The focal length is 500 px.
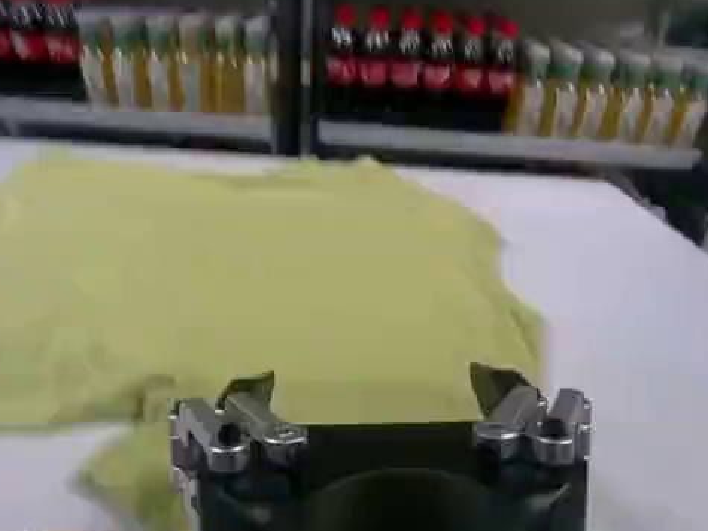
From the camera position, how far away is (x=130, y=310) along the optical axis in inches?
13.58

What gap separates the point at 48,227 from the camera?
448mm

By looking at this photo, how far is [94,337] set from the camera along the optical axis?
315 mm

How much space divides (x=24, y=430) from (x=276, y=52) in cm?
89.5

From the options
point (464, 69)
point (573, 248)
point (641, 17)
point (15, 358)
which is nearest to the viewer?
point (15, 358)

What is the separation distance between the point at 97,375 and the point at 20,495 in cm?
7.8

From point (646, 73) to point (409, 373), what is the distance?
3.614ft

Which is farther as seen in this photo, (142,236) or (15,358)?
(142,236)

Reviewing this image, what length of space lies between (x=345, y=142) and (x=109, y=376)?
1.057 metres

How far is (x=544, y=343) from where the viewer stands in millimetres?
346

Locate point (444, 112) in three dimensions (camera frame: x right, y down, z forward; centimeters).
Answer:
(21.0, -35.2, 114.3)

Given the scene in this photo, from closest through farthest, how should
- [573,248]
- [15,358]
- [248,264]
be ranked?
[15,358] → [248,264] → [573,248]

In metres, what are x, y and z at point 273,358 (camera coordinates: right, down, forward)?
(-0.050, 0.058, 0.309)

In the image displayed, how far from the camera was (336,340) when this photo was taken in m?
0.331

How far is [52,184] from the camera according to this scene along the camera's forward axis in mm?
537

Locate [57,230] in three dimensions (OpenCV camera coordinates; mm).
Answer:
(-264, -31, 443)

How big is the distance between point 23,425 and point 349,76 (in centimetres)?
100.5

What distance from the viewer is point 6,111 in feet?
3.722

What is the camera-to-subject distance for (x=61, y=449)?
0.782 ft

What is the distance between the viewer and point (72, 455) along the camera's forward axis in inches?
9.30

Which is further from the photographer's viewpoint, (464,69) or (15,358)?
(464,69)

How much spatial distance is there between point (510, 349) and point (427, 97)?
908 mm
